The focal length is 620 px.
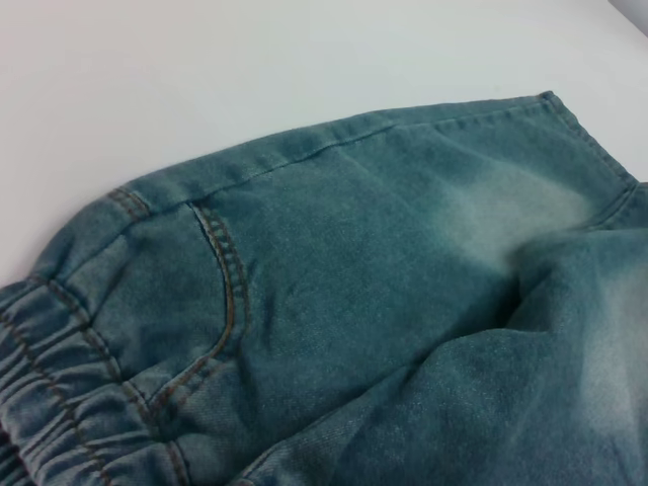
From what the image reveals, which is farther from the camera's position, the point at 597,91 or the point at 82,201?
the point at 597,91

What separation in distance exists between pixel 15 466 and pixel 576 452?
24.3cm

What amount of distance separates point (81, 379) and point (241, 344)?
0.215ft

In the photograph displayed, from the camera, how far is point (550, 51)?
0.608 metres

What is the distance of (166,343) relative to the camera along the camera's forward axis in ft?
0.813

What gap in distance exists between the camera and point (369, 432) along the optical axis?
0.246 metres

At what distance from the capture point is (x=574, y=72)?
60.2 cm

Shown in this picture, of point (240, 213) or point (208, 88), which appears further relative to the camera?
point (208, 88)

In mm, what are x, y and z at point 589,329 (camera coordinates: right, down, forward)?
(138, 42, 315)

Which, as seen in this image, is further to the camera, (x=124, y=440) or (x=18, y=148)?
(x=18, y=148)

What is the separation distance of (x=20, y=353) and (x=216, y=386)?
0.071 meters

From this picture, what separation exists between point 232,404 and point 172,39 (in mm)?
231

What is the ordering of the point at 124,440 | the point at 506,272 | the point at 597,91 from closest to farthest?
the point at 124,440 → the point at 506,272 → the point at 597,91

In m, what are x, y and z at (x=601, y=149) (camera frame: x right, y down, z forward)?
(0.237, -0.081, 0.520)

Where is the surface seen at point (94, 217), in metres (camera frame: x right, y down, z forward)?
(-0.096, -0.013, 0.267)

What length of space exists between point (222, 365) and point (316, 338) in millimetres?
49

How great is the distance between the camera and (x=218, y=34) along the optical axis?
391mm

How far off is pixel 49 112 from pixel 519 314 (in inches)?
9.77

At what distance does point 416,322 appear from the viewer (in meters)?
0.309

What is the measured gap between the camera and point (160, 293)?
0.260 m

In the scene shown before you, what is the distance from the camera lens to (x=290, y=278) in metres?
0.296

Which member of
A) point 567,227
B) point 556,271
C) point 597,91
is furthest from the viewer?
point 597,91

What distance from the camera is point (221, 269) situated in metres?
0.282
